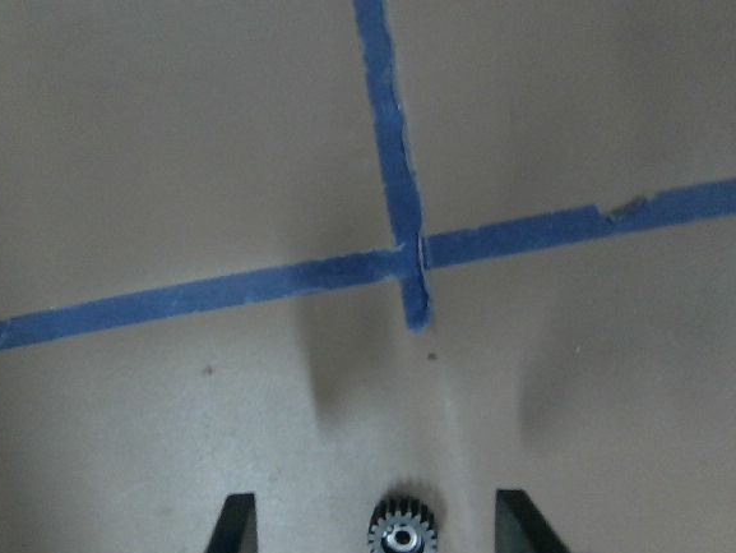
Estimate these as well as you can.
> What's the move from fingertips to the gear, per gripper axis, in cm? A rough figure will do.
Right: 1 cm, down: 2 cm and forward: 3 cm.
